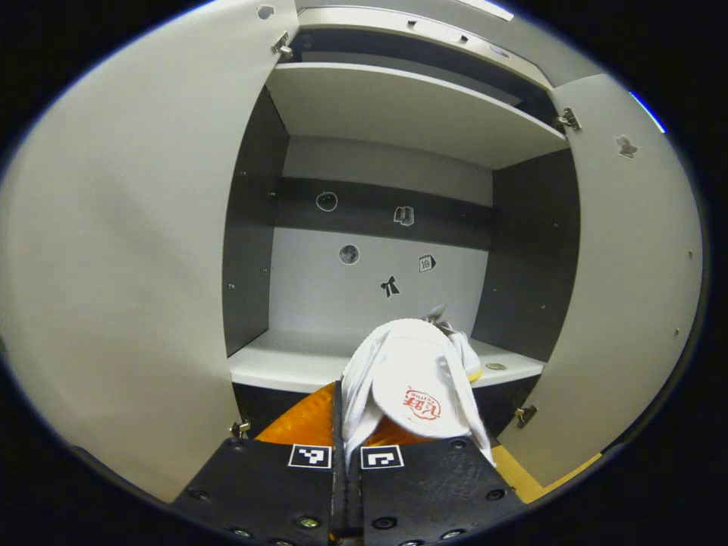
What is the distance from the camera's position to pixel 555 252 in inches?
12.32

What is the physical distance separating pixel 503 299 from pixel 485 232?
169 millimetres

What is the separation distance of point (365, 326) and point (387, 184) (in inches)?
12.90

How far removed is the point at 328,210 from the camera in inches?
17.40

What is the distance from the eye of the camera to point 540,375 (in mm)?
290

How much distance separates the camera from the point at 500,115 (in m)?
0.235

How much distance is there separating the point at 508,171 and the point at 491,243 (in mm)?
189

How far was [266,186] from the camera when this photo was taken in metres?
0.318

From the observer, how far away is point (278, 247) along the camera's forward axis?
449 millimetres

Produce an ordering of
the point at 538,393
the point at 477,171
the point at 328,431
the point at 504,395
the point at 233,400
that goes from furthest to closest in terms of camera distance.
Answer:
the point at 477,171 > the point at 504,395 > the point at 538,393 > the point at 233,400 > the point at 328,431

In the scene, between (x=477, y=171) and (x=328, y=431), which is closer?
(x=328, y=431)

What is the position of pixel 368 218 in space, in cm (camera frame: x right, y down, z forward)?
(0.8, -11.9, 45.1)

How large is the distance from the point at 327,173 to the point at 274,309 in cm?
32.5

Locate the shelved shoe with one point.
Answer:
(471, 364)

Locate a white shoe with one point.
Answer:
(414, 379)

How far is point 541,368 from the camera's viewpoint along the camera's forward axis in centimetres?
28.3

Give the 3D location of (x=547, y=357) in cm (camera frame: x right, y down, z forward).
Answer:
(30.1, 15.5, 29.0)

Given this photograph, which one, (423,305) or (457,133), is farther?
(423,305)

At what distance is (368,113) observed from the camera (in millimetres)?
305
